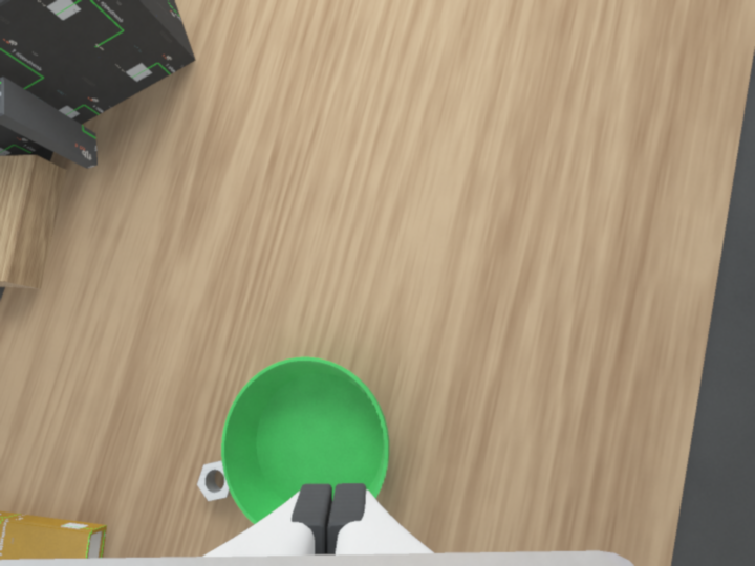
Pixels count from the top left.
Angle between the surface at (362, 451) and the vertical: 90 degrees
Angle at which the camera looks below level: 72 degrees
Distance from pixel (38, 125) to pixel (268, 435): 0.199 meters
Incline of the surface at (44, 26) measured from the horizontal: 90 degrees
